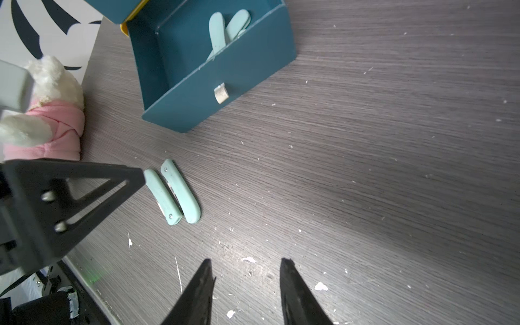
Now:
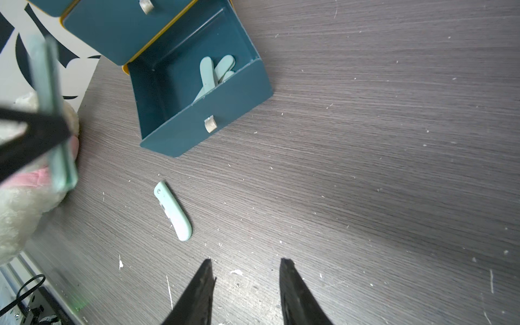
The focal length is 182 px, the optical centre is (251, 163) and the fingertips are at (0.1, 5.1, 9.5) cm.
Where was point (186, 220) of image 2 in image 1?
[194, 202]
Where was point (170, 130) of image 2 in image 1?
[176, 100]
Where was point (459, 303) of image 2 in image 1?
out of view
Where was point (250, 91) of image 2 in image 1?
[268, 51]
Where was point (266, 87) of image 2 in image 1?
[288, 46]
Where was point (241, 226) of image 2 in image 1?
[255, 211]
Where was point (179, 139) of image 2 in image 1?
[185, 111]
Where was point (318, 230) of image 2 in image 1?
[345, 220]
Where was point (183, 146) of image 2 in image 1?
[190, 120]
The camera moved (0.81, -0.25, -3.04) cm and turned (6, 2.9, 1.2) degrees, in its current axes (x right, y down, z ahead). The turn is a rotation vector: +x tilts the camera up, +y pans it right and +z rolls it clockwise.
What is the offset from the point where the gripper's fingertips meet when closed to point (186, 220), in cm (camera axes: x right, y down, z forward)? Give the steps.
Match in image 1: (194, 202)
Lens distortion: small
Without the rotation = (194, 202) rotated by (-6, -2.9, -1.2) degrees = (183, 225)
Parallax in y = 225 - 220 = 5 px, too small to triangulate
Depth: about 26.0 cm
Right of the camera: about -9.4 cm
Down from the camera: about 7.6 cm
From the fingertips = (right, down, depth) - fingertips = (-9.4, 7.6, 26.0) - (0.1, 5.1, 9.5) = (-9.5, 2.5, 16.5) cm
Between the fingers? no
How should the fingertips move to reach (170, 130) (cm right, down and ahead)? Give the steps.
Match in image 1: (176, 100)
Lens distortion: small
Without the rotation = (176, 100) rotated by (-6, -2.9, -1.2) degrees = (166, 121)
Parallax in y = 121 - 130 = -9 px, too small to triangulate
Depth: about 23.4 cm
Right of the camera: about -10.4 cm
Down from the camera: about -4.0 cm
From the fingertips = (right, down, depth) - fingertips = (-10.4, -4.0, 23.4) - (0.1, 5.1, 9.5) = (-10.5, -9.1, 13.9) cm
Between the fingers? no
